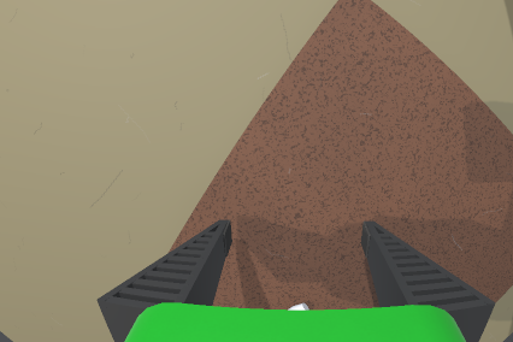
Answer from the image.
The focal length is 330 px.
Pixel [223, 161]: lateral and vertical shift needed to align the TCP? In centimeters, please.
4.0 cm left; 3.6 cm up
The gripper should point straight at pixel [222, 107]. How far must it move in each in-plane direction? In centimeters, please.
3.9 cm left; 6.6 cm up
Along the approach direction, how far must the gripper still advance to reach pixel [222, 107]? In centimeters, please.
1.3 cm
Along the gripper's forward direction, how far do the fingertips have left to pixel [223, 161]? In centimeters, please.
1.3 cm
